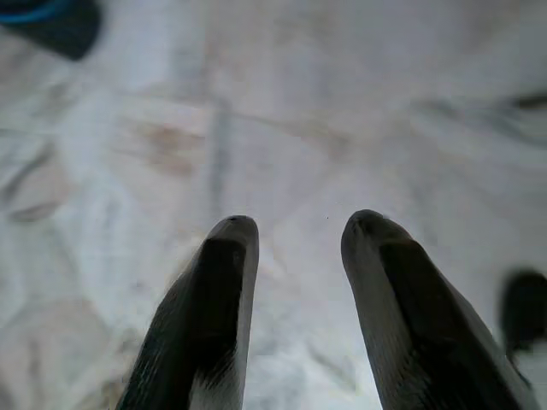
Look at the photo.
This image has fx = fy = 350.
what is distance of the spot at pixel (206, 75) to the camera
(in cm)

Approx. 88.5 centimetres

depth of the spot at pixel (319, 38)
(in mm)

Approx. 836 millimetres

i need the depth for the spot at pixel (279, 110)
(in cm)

Approx. 82.9 centimetres

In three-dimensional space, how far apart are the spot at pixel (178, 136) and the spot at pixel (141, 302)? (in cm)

Approx. 42.6 centimetres

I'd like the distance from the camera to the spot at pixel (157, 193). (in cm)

Approx. 88.7 centimetres

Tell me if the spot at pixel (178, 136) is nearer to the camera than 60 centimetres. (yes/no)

No

